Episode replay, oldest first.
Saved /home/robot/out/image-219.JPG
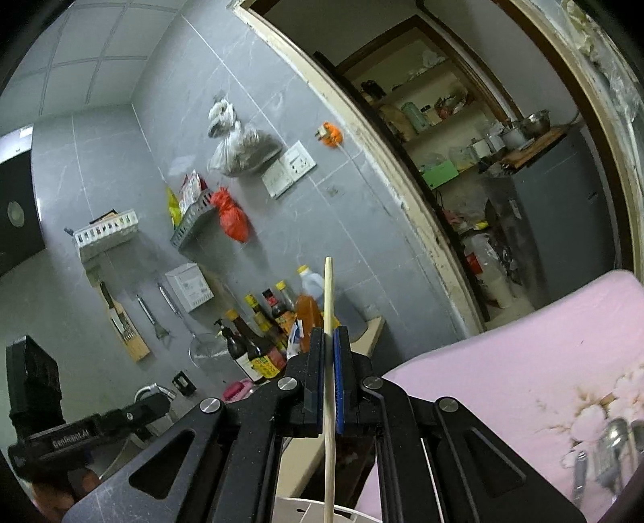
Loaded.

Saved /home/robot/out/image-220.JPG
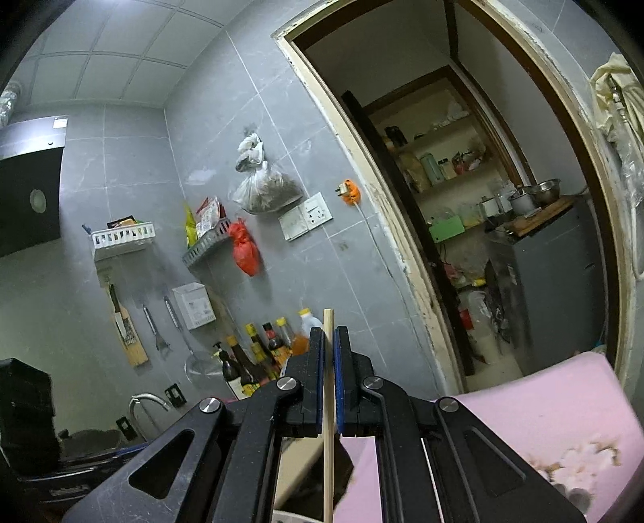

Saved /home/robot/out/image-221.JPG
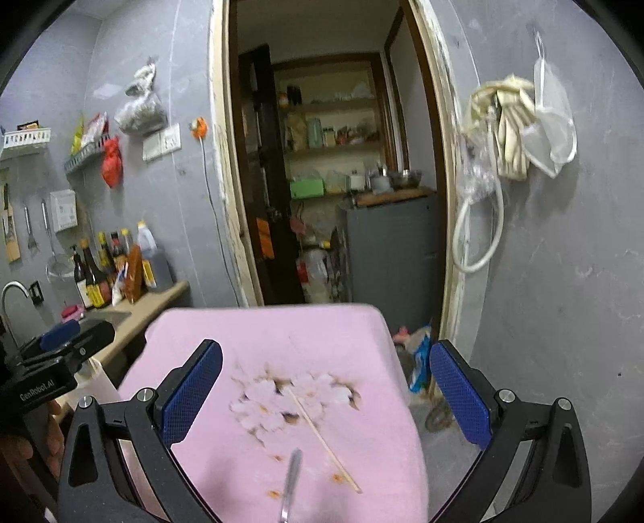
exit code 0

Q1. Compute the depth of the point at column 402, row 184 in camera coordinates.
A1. That's 1.152 metres.

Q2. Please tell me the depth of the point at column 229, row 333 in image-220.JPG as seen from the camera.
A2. 0.949 metres, roughly.

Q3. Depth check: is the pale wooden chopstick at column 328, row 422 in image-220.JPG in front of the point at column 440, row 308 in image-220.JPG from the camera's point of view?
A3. Yes

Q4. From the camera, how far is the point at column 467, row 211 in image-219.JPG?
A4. It's about 1.615 metres away.

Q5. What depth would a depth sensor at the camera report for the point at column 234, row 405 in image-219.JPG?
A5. The point at column 234, row 405 in image-219.JPG sits about 0.069 metres away.

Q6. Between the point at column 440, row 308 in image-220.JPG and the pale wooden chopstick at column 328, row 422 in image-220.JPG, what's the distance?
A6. Close to 0.671 metres.

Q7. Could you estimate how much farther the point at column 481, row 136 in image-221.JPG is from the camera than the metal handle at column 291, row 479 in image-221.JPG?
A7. By about 0.280 metres.

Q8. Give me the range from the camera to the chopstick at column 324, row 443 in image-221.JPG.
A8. I'd say 0.237 metres.

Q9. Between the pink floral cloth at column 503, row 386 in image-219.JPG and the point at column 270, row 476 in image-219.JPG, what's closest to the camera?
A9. The nearer one is the point at column 270, row 476 in image-219.JPG.

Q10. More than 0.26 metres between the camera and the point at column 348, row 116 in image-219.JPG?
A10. Yes

